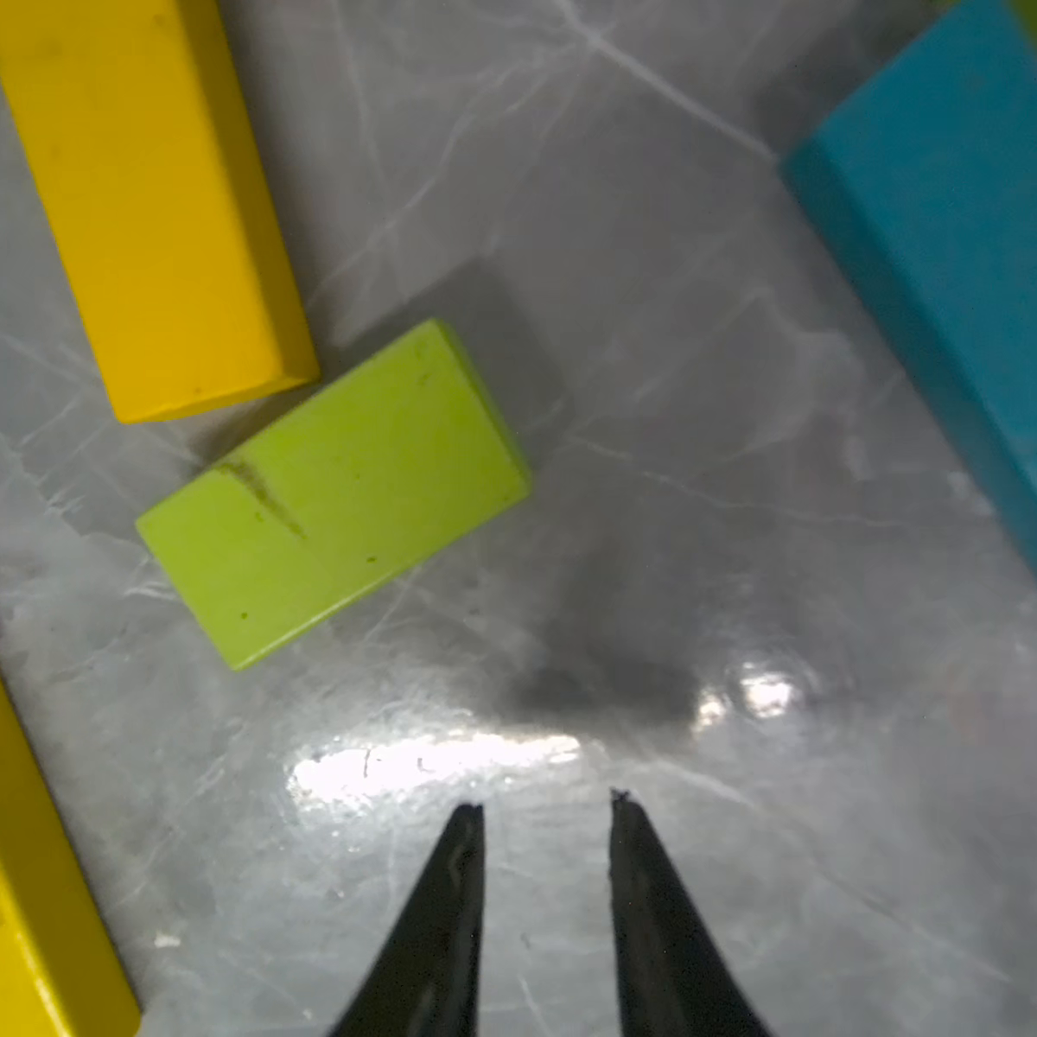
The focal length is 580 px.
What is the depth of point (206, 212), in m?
0.087
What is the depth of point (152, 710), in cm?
11.9
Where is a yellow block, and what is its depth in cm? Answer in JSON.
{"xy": [150, 198], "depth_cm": 8.7}
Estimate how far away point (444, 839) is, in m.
0.083
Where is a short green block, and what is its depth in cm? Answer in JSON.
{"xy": [336, 495], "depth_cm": 9.4}
